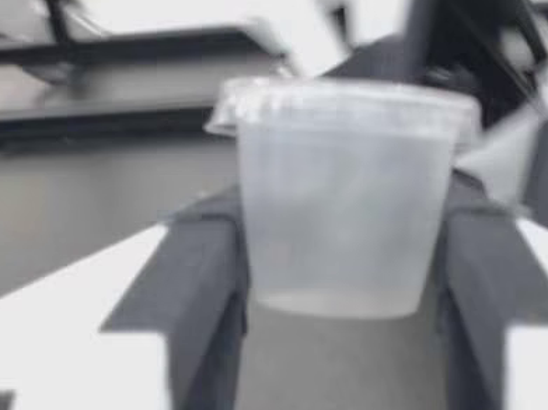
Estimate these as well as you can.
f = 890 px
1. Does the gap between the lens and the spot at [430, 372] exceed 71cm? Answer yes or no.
no
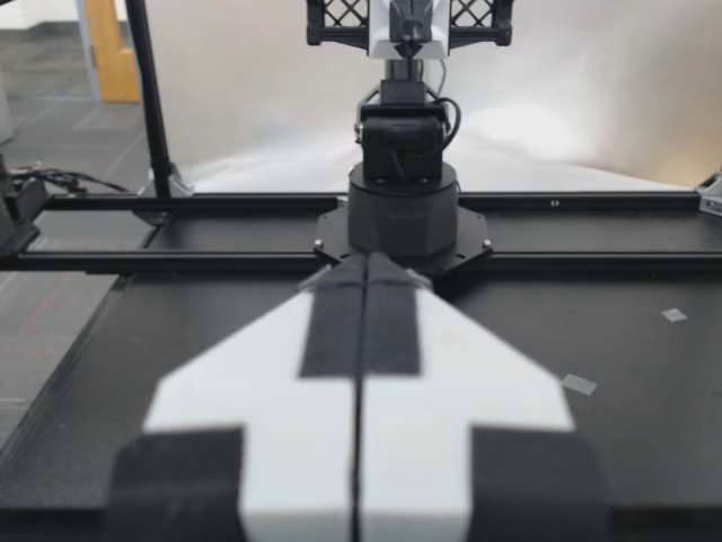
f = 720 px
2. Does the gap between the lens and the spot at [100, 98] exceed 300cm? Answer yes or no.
yes
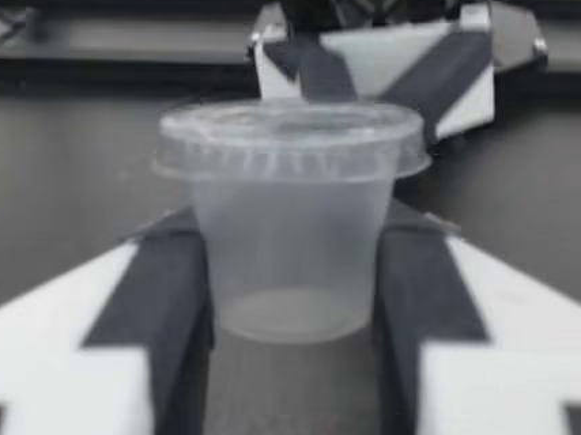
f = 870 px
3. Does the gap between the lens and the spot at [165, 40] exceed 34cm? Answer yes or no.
yes
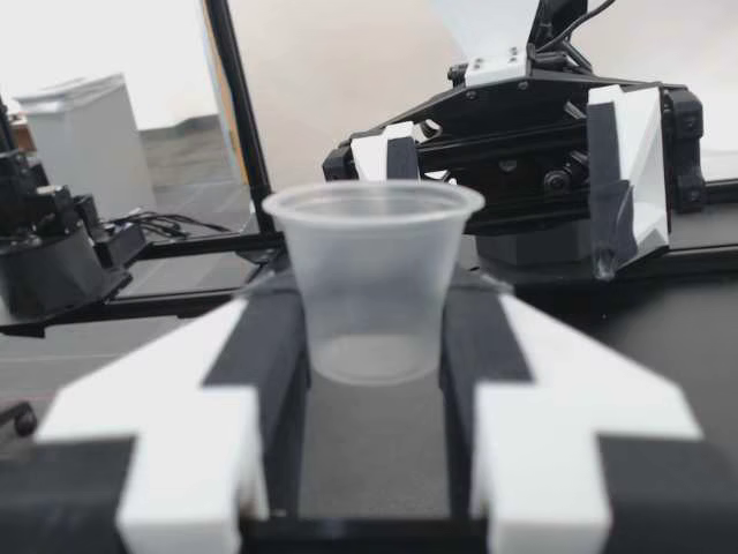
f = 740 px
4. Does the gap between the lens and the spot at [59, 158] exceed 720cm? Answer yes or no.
no
